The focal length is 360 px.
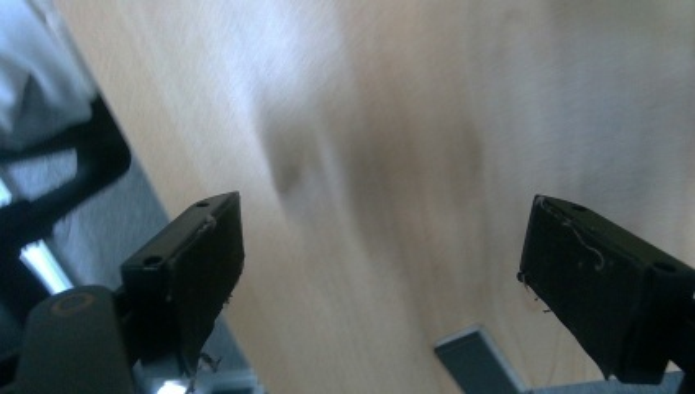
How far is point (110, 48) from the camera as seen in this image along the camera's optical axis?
0.356 ft

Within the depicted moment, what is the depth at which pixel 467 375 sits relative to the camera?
6.15 inches

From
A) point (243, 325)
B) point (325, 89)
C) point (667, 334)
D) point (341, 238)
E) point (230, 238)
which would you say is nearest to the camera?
point (667, 334)

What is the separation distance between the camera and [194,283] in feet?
0.23

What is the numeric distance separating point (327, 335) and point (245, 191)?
7.2 centimetres

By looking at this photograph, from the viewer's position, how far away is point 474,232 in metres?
0.13

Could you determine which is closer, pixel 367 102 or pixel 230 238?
pixel 230 238

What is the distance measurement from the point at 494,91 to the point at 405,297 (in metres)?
0.08

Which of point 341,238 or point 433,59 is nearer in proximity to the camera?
point 433,59

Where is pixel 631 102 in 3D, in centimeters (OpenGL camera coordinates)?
(8.4, 2.8, -10.4)

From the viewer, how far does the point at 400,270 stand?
0.443ft

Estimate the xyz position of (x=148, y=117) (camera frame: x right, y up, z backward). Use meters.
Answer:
(-0.066, 0.026, -0.117)

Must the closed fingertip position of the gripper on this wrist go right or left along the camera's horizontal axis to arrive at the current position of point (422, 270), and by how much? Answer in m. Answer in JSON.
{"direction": "right", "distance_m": 0.020}

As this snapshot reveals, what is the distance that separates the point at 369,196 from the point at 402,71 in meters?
0.04

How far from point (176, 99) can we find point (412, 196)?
0.08 metres

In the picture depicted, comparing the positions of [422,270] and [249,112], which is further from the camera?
[422,270]

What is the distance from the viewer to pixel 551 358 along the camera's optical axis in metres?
0.15

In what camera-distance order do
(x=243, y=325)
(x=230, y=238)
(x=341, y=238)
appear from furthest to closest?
(x=243, y=325), (x=341, y=238), (x=230, y=238)

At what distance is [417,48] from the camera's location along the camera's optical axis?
0.10 meters

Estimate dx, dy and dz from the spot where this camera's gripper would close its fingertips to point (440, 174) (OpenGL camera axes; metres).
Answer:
(0.022, 0.014, -0.006)

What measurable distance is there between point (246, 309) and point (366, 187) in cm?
7.5

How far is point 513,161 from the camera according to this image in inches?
4.50

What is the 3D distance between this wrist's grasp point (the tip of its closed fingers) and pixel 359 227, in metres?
0.02

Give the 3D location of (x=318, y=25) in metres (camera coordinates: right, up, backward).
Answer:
(-0.008, 0.049, -0.102)

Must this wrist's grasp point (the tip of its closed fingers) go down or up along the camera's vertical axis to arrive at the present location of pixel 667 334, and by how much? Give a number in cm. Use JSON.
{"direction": "down", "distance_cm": 1.7}

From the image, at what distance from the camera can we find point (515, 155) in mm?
113
